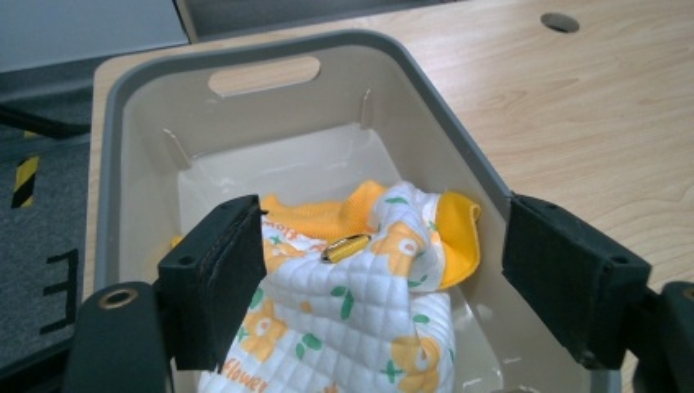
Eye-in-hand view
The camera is 23.4 centimeters above the table.
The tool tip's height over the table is 13.7 centimeters.
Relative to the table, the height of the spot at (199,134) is 2.8 centimeters.
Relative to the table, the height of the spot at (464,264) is 4.5 centimeters.
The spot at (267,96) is 4.8 centimeters above the table.
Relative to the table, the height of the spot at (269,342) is 4.5 centimeters.
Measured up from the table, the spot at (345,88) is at 4.5 centimeters.
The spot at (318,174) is 0.0 centimeters above the table.
